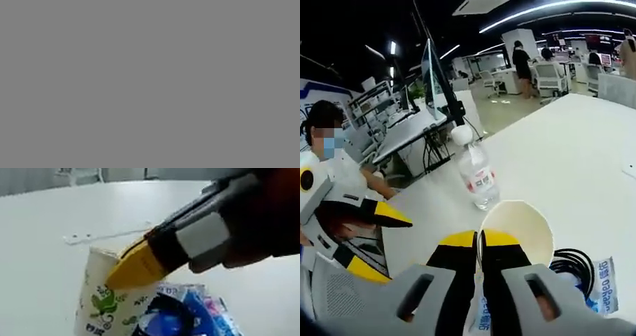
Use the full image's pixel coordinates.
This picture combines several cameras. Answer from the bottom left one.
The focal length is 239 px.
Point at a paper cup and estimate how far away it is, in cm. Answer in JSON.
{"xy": [101, 315], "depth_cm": 19.3}
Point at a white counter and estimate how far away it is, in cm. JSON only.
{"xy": [31, 247], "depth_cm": 52.5}
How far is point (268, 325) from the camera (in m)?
0.341
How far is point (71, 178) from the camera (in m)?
2.429
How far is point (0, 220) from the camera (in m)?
0.674
